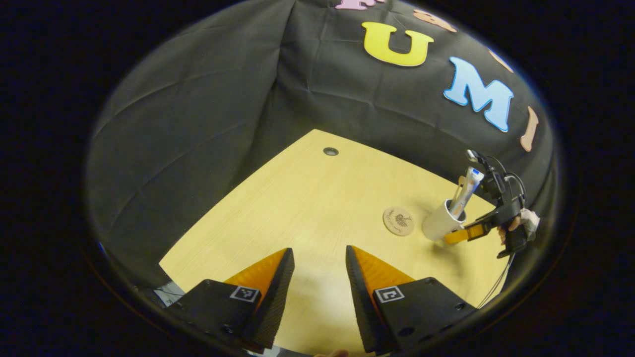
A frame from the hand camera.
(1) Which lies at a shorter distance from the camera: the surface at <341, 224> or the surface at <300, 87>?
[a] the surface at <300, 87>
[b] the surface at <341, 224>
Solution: [b]
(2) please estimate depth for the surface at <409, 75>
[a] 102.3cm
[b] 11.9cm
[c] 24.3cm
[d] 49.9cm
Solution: [d]
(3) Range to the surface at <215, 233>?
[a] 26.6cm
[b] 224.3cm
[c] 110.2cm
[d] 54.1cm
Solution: [a]
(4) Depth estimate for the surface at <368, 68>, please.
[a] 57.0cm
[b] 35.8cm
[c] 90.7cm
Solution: [a]
